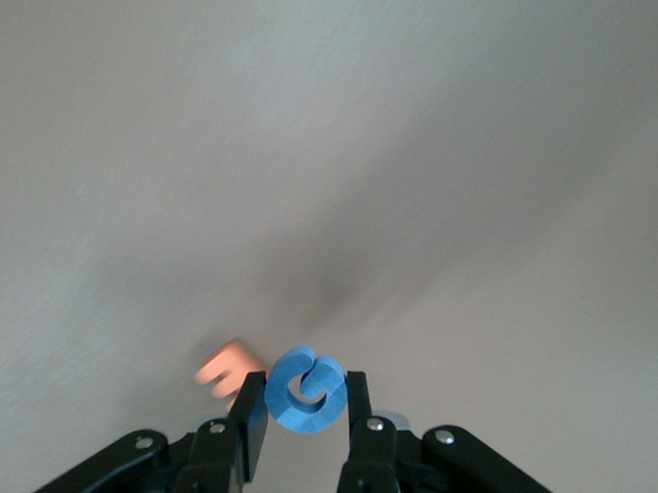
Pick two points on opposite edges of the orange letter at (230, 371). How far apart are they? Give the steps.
True size ~ 2.8 cm
Edge pixels: (211, 392), (249, 351)
Apparent size = sqrt((249 - 211)**2 + (392 - 351)**2) = 56 px
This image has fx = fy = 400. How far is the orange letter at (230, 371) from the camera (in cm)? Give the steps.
Distance = focal length * true size / apparent size = 400 * 2.8 / 56 = 20.0 cm
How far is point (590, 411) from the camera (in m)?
0.241
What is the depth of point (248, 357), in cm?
20.3
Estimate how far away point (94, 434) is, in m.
0.199
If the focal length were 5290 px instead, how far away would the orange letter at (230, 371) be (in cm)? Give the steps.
Distance = focal length * true size / apparent size = 5290 * 2.8 / 56 = 264.5 cm
